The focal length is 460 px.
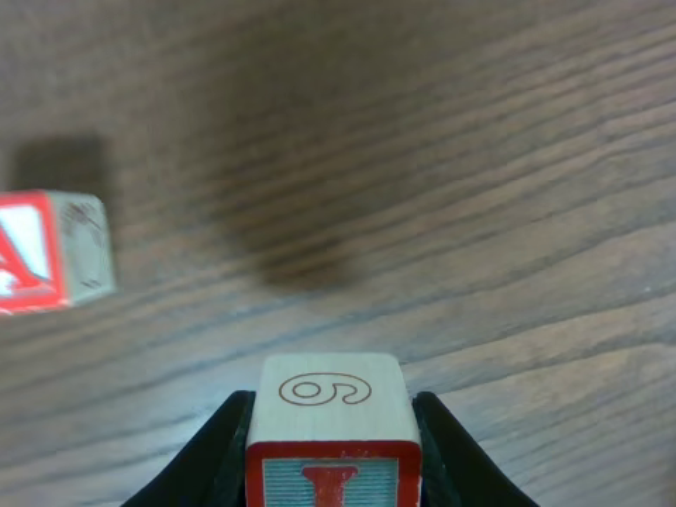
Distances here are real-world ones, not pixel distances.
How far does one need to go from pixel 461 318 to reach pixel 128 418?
0.383 ft

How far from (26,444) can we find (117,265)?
0.223 feet

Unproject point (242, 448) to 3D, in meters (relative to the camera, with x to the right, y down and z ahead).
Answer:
(-0.016, 0.034, 0.078)

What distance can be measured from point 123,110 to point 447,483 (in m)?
0.14

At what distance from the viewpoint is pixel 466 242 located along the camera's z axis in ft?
0.51

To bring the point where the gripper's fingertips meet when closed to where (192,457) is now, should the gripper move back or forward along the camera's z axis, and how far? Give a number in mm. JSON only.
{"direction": "back", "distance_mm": 30}

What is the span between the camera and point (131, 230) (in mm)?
146

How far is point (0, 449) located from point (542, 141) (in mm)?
208

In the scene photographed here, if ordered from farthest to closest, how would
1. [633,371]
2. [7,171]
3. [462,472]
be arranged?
[633,371]
[7,171]
[462,472]

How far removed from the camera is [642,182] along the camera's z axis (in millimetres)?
157

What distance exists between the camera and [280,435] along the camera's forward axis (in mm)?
77

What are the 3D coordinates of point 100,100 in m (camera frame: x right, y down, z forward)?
(-0.075, -0.048, 0.143)

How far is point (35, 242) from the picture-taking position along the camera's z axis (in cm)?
11.5

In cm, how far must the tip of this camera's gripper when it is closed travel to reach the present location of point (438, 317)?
7.2

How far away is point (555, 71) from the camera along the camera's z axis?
0.15 m

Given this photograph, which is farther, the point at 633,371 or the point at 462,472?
the point at 633,371

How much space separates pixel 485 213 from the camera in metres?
0.15

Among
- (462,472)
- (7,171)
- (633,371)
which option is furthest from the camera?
(633,371)

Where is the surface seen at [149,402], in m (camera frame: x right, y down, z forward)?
(-0.063, 0.050, 0.151)

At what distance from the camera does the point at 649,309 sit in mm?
161

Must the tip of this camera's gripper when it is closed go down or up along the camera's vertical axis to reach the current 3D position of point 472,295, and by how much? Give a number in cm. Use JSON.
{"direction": "up", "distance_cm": 2.0}

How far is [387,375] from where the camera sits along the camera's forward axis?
0.09m

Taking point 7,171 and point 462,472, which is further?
point 7,171

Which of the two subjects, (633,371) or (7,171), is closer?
(7,171)

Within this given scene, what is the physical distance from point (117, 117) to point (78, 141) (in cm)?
1.5

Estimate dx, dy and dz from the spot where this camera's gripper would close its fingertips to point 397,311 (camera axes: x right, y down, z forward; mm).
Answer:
(23, -14, 59)
